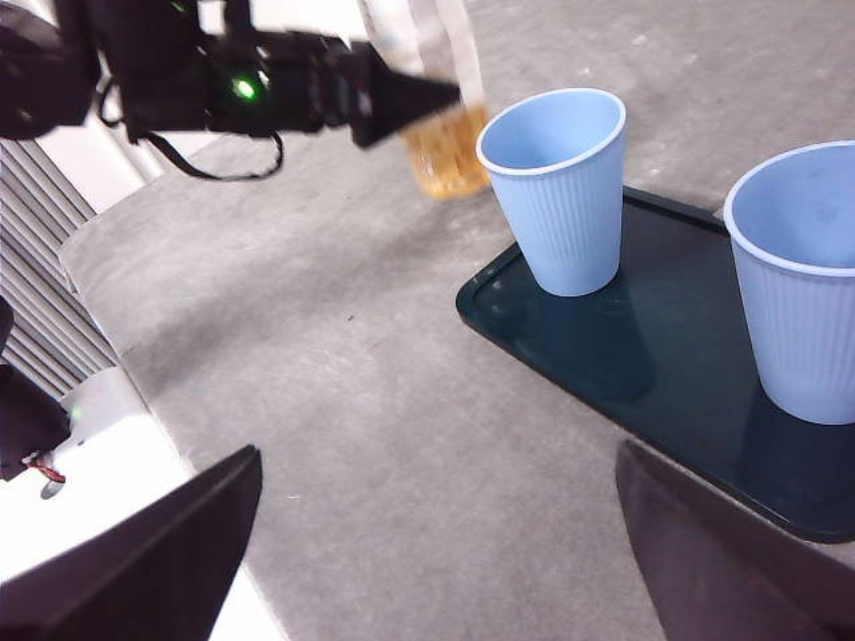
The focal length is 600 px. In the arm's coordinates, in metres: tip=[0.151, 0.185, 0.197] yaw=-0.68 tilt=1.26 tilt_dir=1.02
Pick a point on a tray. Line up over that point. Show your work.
Tray: pixel (651, 347)
Going straight down, the gripper lands: below the image
Offset right in the image ≈ 0.066 m
Offset up in the image ≈ 0.177 m
Image right, in the arm's axes = (cos(yaw), sin(yaw)) = (cos(-0.68), sin(-0.68)) = (0.778, -0.629)
Image up, in the arm's axes = (-sin(yaw), cos(yaw)) = (0.629, 0.778)
Move = offset right · image right + offset up · image up = 0.066 · (0.778, -0.629) + 0.177 · (0.629, 0.778) = (0.163, 0.096) m
New position = tip + move = (0.151, 0.185) + (0.163, 0.096) = (0.314, 0.281) m
Length of the move = √(0.163² + 0.096²) = 0.189 m
Already lined up (within 0.02 m)? 0.189 ≥ 0.02, so no
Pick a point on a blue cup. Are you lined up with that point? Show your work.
Blue cup: pixel (551, 152)
Going straight down, the gripper lands: below the image
Offset right in the image ≈ 0.043 m
Offset up in the image ≈ 0.279 m
Image right, in the arm's axes = (cos(yaw), sin(yaw)) = (cos(-0.68), sin(-0.68)) = (0.778, -0.629)
Image up, in the arm's axes = (-sin(yaw), cos(yaw)) = (0.629, 0.778)
Move = offset right · image right + offset up · image up = 0.043 · (0.778, -0.629) + 0.279 · (0.629, 0.778) = (0.209, 0.190) m
New position = tip + move = (0.151, 0.185) + (0.209, 0.190) = (0.360, 0.375) m
Length of the move = √(0.209² + 0.190²) = 0.282 m
Lined up (within 0.02 m)? 0.282 ≥ 0.02, so no
